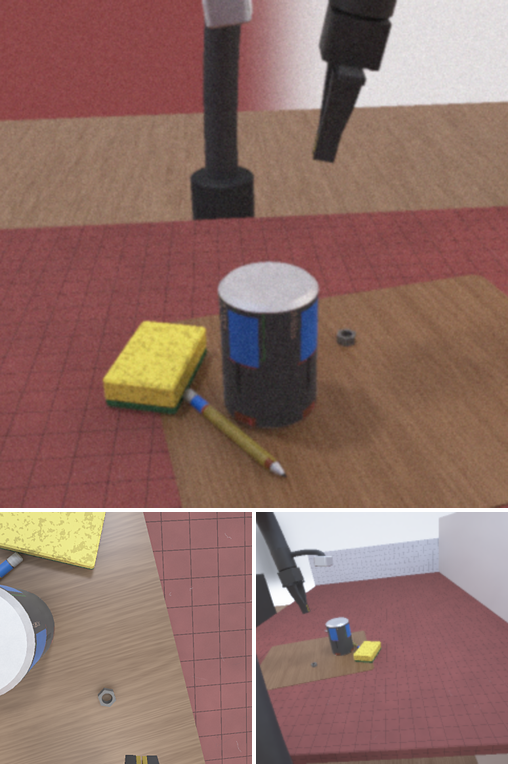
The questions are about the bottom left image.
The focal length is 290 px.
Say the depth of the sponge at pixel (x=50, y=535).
Roughly 24.4 cm from the viewpoint.
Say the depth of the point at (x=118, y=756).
Roughly 30.4 cm from the viewpoint.
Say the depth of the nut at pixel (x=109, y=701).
Roughly 29.0 cm from the viewpoint.
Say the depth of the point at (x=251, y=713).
Roughly 31.9 cm from the viewpoint.
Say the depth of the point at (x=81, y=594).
Roughly 27.9 cm from the viewpoint.
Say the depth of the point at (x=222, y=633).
Roughly 30.4 cm from the viewpoint.
